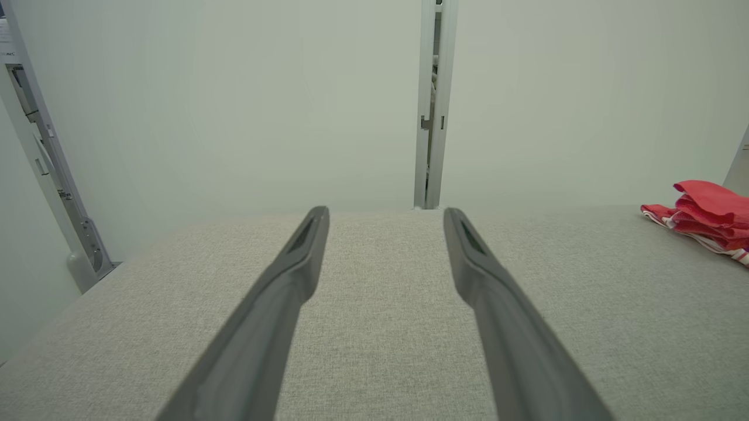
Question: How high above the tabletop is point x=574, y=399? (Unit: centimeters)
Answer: 18.1 cm

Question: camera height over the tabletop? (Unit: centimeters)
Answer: 23.6 cm

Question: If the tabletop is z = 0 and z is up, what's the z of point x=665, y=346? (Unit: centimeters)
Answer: 0.0 cm

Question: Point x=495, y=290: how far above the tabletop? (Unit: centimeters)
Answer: 18.2 cm

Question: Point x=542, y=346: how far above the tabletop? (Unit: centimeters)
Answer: 18.1 cm

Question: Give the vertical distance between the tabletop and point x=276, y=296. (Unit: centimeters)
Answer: 18.5 cm

